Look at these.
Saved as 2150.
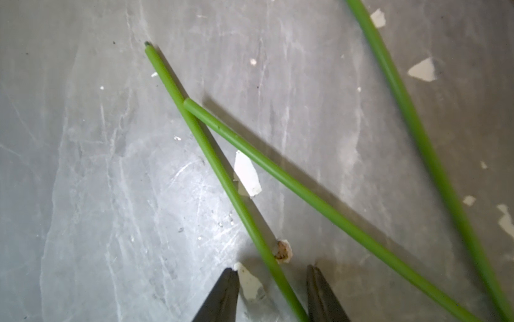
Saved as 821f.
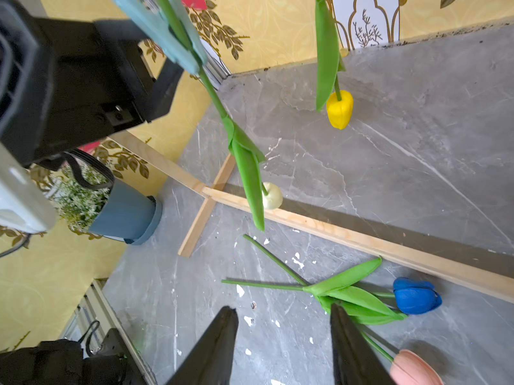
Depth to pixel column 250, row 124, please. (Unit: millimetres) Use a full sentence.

Relative to the camera, pixel column 250, row 124 sits at a depth of 573 millimetres.

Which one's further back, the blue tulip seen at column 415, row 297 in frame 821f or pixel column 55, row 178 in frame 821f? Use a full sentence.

Out of the blue tulip seen at column 415, row 297 in frame 821f and pixel column 55, row 178 in frame 821f, the one further from the camera is pixel column 55, row 178 in frame 821f.

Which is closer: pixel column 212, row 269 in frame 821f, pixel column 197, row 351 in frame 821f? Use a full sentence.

Of pixel column 212, row 269 in frame 821f and pixel column 197, row 351 in frame 821f, the shallower in depth is pixel column 197, row 351 in frame 821f.

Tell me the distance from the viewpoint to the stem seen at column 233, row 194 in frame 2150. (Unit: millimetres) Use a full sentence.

The camera depth at the stem seen at column 233, row 194 in frame 2150 is 100 millimetres.

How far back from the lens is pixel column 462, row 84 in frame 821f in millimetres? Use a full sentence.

The depth of pixel column 462, row 84 in frame 821f is 305 millimetres.

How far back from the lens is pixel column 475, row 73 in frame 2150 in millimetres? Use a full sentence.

Seen from the camera, pixel column 475, row 73 in frame 2150 lies at a depth of 82 millimetres.

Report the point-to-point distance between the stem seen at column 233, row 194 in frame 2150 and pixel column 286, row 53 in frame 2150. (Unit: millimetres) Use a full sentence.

The estimated distance from pixel column 286, row 53 in frame 2150 to the stem seen at column 233, row 194 in frame 2150 is 64 millimetres.

